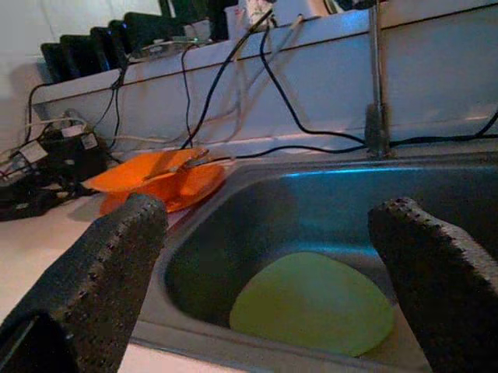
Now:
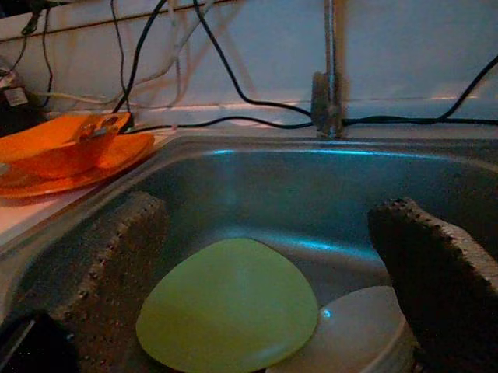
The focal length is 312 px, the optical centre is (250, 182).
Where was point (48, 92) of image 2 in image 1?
[115, 136]
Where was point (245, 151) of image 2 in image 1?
[307, 174]
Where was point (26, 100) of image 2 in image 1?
[96, 143]
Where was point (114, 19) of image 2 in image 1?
[183, 70]
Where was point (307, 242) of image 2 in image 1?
[366, 251]
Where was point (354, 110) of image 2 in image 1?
[398, 133]
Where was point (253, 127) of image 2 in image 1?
[305, 153]
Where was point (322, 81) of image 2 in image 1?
[374, 111]
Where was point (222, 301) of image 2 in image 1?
[301, 305]
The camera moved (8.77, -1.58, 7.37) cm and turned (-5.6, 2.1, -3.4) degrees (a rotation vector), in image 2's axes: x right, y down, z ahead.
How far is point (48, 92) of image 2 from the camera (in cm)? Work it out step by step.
Same point in image 1: (115, 136)
Lens distortion: small
Corrected for the turn = (115, 136) rotated by (5.6, -2.1, 3.4) degrees = (102, 95)
Shift in x = 102 - 48 = 54 px
Pixels from centre = 102 - 250 = -148 px
Depth = (focal length · move right - pixels from centre · move ahead) / shift = (312 · 8.77 - (-148) · 7.37) / 54 = (2736.24 - (-1090.76)) / 54 = 3827 / 54 = 70.9 cm
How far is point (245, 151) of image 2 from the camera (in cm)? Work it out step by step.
Same point in image 1: (307, 174)
Lens distortion: small
Corrected for the turn = (307, 174) rotated by (5.6, -2.1, 3.4) degrees = (297, 147)
Shift in x = 297 - 245 = 52 px
Pixels from centre = 297 - 250 = 47 px
Depth = (focal length · move right - pixels from centre · move ahead) / shift = (312 · 8.77 - 47 · 7.37) / 52 = (2736.24 - 346.39) / 52 = 2389.85 / 52 = 46.0 cm
